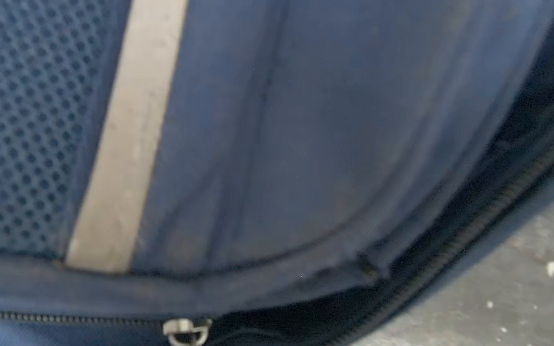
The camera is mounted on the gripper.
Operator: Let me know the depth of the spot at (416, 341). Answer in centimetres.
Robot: 15.9
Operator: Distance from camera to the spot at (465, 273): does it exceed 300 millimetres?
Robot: No.
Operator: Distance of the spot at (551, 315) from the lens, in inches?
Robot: 7.0
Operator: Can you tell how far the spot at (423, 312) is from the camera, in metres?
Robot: 0.160
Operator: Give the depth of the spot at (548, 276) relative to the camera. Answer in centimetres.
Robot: 17.9
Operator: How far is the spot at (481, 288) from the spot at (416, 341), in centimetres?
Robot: 3.7
